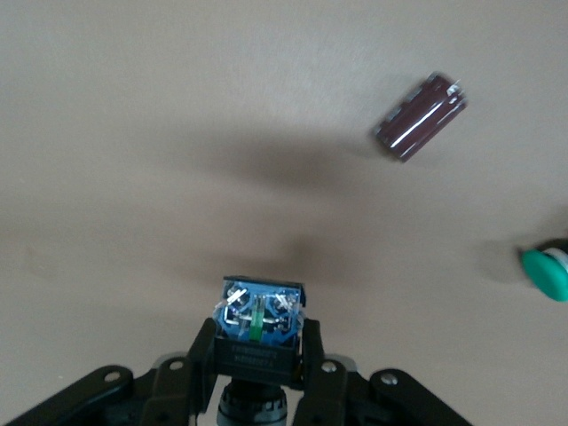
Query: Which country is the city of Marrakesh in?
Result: Morocco
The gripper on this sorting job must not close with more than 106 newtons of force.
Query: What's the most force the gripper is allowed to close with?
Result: The gripper may close with at most 106 newtons of force.
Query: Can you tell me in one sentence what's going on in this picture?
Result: A black gripper reaches in from the bottom with a see-through blue part at its jaws, while a shiny dark brown cylinder and a round green-topped object lie on the surface nearby.
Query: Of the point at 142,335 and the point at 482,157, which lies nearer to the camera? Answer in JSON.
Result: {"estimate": "point at 482,157"}
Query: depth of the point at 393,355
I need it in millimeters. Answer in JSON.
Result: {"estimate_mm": 281}
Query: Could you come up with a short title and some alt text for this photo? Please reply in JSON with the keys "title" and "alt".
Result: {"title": "Small Parts Under the Gripper", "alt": "A black gripper with a clear blue part between its jaws, above a pale surface with a dark brown cylinder and a green-topped round object."}
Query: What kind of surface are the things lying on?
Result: A plain, pale greyish-beige surface
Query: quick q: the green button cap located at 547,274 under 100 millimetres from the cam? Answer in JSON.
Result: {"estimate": false}
